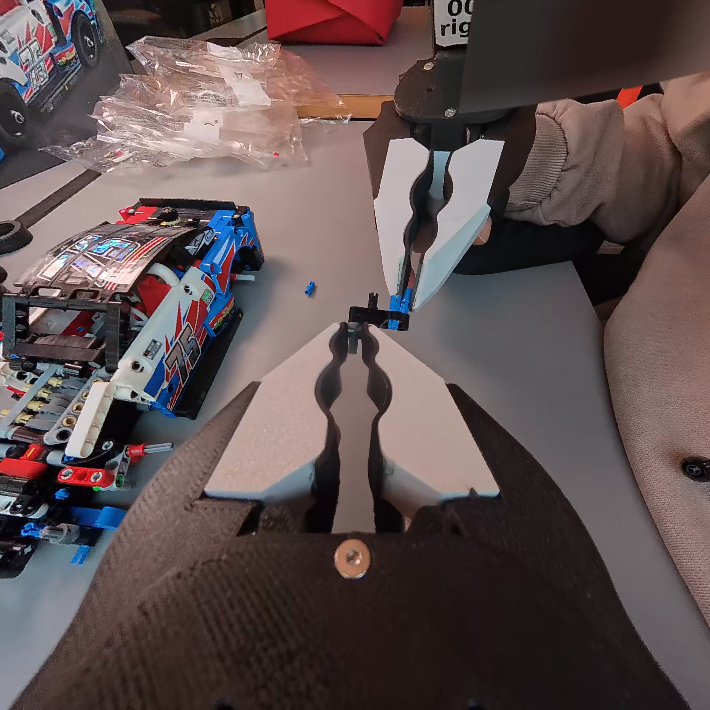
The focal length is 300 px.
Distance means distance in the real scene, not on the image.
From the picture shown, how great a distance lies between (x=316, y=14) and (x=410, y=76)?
0.781 metres

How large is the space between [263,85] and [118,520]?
20.78 inches

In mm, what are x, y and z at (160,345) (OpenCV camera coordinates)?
(-118, -6, 180)

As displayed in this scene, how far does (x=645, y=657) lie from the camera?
43mm

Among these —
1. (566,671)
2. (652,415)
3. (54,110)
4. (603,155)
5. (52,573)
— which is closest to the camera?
(566,671)

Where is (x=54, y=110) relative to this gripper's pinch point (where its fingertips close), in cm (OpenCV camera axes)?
(-41.3, -32.3, 25.8)

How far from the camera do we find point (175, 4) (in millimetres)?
1022

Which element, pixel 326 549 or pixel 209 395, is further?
pixel 209 395

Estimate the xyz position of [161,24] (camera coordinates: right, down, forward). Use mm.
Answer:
(-441, -753, 679)

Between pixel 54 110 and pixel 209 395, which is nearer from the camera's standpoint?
pixel 209 395

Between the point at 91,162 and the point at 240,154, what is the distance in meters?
0.197

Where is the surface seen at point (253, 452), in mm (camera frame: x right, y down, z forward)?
(-25, 24, 73)

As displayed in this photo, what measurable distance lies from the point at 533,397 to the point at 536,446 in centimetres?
3.5

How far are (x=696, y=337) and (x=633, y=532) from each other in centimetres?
11.5

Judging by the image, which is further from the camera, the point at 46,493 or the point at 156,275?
the point at 156,275

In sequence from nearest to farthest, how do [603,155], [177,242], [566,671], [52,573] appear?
[566,671] < [52,573] < [177,242] < [603,155]

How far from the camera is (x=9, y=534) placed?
148 millimetres

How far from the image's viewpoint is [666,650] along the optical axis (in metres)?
0.128

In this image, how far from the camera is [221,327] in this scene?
229 mm

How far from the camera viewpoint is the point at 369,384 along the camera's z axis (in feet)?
0.363

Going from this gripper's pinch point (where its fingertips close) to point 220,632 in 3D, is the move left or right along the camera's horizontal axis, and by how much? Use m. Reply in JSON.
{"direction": "left", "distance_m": 0.019}

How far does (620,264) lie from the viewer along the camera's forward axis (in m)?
0.296

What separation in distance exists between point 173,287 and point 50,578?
0.548 feet

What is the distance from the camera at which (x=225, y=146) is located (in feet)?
1.293

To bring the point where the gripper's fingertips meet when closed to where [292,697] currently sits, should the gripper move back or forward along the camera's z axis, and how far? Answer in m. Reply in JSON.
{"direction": "back", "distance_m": 0.115}

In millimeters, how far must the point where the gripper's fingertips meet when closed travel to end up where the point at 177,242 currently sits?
149

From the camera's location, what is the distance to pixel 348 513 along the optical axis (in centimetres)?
16.2
